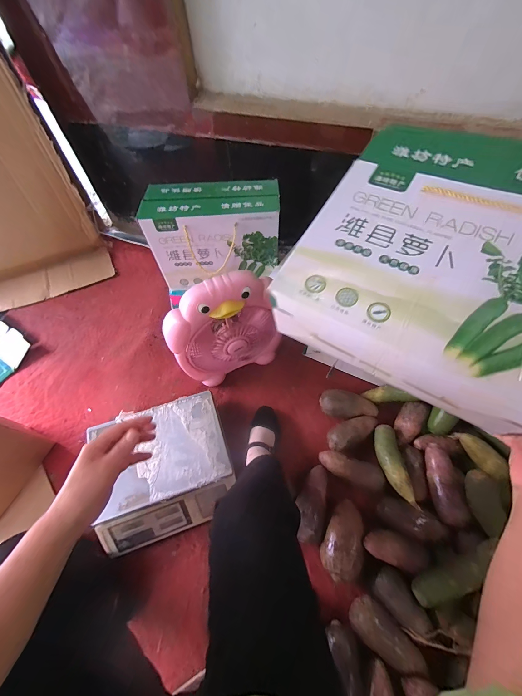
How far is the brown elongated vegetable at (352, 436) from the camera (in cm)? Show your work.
Edge pixels: (326, 437), (377, 422)
Physical size: about 14.9 cm
Apparent size = sqrt((377 - 326)^2 + (437 - 422)^2) = 53 px
Focal length: about 280 px
Distance = focal length * physical size / apparent size = 280 * 14.9 / 53 = 78.7 cm
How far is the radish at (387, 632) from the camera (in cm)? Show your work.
Edge pixels: (357, 597), (426, 678)
Physical size: about 21.2 cm
Apparent size = sqrt((426 - 357)^2 + (678 - 597)^2) = 106 px
Distance = focal length * physical size / apparent size = 280 * 21.2 / 106 = 56.0 cm
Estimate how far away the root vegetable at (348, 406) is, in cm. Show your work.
Edge pixels: (319, 401), (378, 409)
Physical size: about 17.5 cm
Apparent size = sqrt((378 - 319)^2 + (409 - 401)^2) = 60 px
Distance = focal length * physical size / apparent size = 280 * 17.5 / 60 = 81.7 cm
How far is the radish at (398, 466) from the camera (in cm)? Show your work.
Edge pixels: (384, 424), (412, 506)
Physical size: about 21.9 cm
Apparent size = sqrt((412 - 384)^2 + (506 - 424)^2) = 87 px
Distance = focal length * physical size / apparent size = 280 * 21.9 / 87 = 70.5 cm
